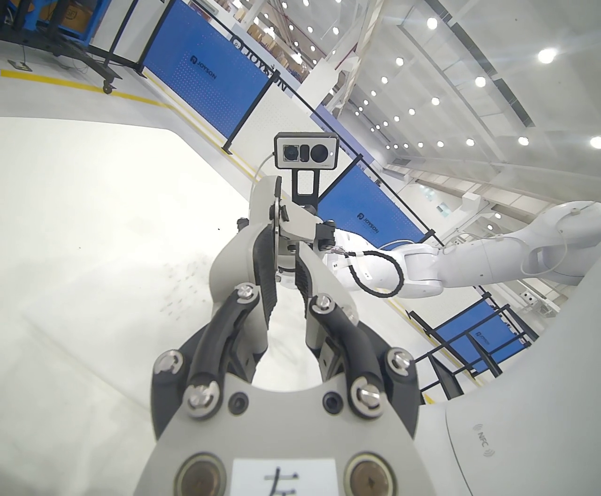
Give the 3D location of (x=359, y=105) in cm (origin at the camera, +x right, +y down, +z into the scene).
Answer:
(188.8, -403.1, 619.3)

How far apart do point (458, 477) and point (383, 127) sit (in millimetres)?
7587

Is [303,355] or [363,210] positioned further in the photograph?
[363,210]

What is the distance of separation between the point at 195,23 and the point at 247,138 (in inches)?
54.07

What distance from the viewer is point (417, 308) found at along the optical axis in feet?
14.77

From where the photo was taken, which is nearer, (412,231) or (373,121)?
(412,231)

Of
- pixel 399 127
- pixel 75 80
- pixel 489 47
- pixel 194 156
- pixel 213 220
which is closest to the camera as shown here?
pixel 213 220

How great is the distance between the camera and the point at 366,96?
19.767 ft

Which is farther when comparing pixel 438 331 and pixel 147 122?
pixel 438 331

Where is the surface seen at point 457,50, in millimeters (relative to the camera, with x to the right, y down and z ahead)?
(2881, -3466, 3585)

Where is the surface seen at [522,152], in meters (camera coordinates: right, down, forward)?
(4.706, -1.978, 4.230)

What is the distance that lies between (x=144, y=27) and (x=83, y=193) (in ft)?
11.28

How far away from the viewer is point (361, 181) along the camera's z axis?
316.9cm

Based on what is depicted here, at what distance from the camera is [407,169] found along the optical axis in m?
6.40

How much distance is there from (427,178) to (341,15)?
14.456ft

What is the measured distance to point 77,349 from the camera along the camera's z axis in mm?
187

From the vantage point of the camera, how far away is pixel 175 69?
267.8 cm

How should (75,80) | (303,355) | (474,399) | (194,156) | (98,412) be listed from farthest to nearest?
(75,80), (194,156), (303,355), (474,399), (98,412)

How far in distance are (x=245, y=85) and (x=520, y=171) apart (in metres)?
5.78

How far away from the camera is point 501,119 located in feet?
13.39

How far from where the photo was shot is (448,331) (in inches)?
161.18

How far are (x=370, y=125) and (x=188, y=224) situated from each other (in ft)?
24.16

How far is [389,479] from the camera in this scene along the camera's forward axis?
46 millimetres
